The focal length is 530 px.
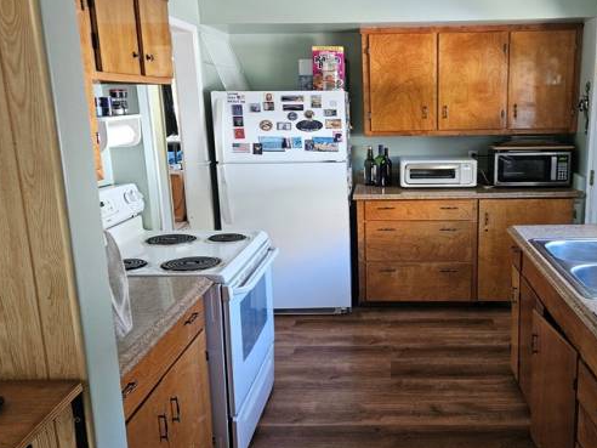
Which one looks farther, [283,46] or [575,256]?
[283,46]

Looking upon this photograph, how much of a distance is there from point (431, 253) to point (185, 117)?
2.00 m

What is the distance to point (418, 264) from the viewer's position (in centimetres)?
389

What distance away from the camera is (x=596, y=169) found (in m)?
3.37

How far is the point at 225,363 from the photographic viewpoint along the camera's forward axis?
2322mm

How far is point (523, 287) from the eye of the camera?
249cm

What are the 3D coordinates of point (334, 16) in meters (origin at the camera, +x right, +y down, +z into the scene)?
(0.25, -1.41, 3.58)

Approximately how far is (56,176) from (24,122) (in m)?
0.11

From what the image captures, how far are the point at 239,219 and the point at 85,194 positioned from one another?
2749mm

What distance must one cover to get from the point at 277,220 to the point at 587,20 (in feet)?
8.44

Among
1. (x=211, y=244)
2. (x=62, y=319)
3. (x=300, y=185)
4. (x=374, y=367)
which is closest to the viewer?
(x=62, y=319)

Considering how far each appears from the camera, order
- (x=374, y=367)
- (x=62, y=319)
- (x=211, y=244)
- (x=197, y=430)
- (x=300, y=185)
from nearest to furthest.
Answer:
(x=62, y=319) → (x=197, y=430) → (x=211, y=244) → (x=374, y=367) → (x=300, y=185)

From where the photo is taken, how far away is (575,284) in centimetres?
177

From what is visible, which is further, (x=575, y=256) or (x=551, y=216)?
(x=551, y=216)

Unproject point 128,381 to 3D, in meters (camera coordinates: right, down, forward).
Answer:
(-0.45, 0.43, 1.55)

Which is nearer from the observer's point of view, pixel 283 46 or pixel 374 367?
pixel 374 367

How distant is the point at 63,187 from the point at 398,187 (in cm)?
323

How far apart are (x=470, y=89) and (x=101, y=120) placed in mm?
2494

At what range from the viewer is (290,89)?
14.2 feet

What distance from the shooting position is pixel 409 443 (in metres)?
2.46

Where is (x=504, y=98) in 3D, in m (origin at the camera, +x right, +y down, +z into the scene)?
(1.50, -0.92, 3.72)

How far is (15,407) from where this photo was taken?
3.60 feet

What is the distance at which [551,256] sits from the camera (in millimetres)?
2128
